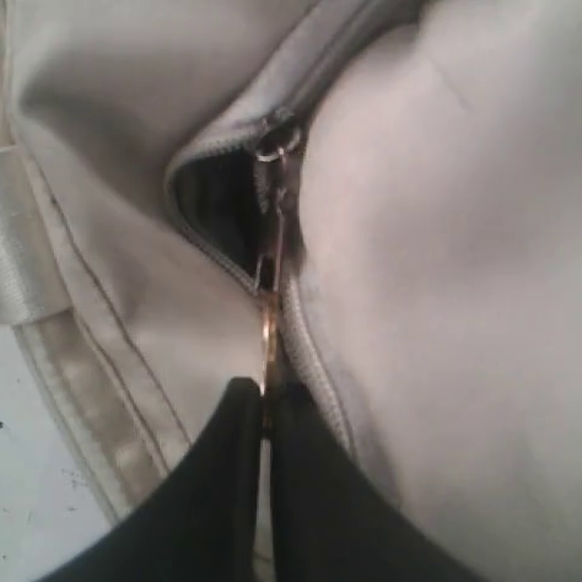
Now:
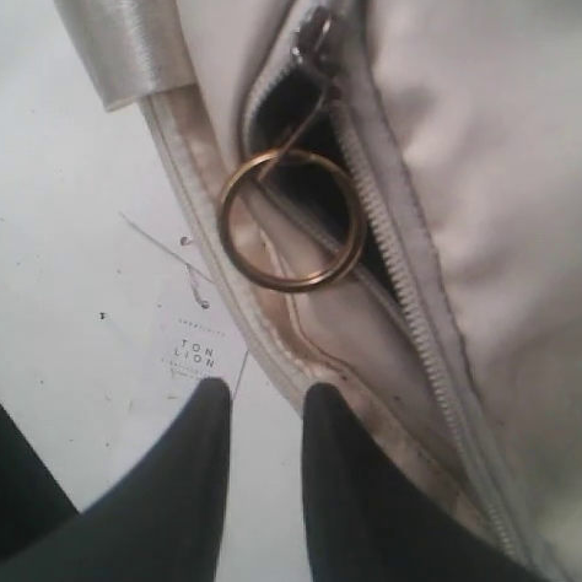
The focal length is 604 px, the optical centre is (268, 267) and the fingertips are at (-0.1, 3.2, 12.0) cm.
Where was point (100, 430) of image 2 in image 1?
out of view
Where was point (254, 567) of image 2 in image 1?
out of view
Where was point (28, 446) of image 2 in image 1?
out of view
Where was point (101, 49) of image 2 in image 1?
out of view
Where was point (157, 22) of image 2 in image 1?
[25, 255]
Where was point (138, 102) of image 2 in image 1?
[10, 328]
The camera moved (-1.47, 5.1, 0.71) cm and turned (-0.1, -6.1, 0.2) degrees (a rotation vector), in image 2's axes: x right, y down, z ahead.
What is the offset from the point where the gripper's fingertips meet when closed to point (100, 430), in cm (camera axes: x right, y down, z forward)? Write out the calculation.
Same point in image 1: out of view, so can't triangulate
Depth by eye ≈ 29.0 cm
Right of the camera = (x − centre x) × depth / focal length = (100 − 268) × 29.0 / 604 = -8.1 cm
Down from the camera = (y − centre y) × depth / focal length = (430 − 267) × 29.0 / 604 = 7.8 cm
Offset = (right, down, depth) − fingertips = (-8.1, 7.8, 29.0) − (-0.1, 3.2, 12.0) = (-8.0, 4.6, 17.0) cm
Would the fingertips close on that exact spot? no
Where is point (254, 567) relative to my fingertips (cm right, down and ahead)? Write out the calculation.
Same point in image 1: out of view, so can't triangulate
Depth by eye ≈ 27.9 cm
Right of the camera ≈ -0.6 cm
Down from the camera ≈ 13.7 cm
Offset = (right, down, depth) − fingertips = (-0.6, 13.7, 27.9) − (-0.1, 3.2, 12.0) = (-0.5, 10.5, 15.9) cm
Would the fingertips close on that exact spot? no
